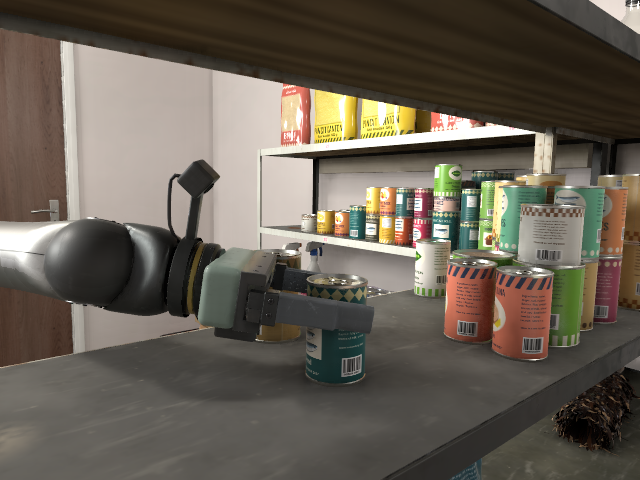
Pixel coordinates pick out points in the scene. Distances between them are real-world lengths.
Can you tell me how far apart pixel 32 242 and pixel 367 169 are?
159.1 cm

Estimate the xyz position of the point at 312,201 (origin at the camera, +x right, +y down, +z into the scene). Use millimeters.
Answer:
(-35, -180, 2156)

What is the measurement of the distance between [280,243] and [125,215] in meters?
0.98

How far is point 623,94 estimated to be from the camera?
66.6 centimetres

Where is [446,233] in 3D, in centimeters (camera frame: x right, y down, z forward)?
(34.5, -1.8, 125.6)

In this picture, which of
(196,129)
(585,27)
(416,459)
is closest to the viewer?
(416,459)

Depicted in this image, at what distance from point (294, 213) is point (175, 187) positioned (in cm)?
95.9

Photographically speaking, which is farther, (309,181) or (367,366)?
(309,181)

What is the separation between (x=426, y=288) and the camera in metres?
0.71

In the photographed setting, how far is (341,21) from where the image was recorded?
396mm

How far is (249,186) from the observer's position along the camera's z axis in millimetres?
2715

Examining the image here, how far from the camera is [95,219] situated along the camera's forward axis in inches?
15.16

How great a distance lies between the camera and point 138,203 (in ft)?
9.10

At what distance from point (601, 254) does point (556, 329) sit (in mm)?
154

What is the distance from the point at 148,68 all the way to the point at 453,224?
7.370 ft

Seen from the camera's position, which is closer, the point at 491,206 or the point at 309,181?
the point at 491,206

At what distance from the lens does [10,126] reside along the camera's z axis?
2.34 meters

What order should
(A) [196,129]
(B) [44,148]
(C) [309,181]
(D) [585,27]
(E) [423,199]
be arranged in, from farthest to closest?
(A) [196,129] > (B) [44,148] > (C) [309,181] > (E) [423,199] > (D) [585,27]

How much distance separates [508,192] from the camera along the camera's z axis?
59.4 cm

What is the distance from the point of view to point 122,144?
2683 millimetres

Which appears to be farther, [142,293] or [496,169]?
[496,169]

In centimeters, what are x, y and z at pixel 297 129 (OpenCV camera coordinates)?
(-8.7, -42.7, 178.2)

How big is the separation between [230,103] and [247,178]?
0.50 meters
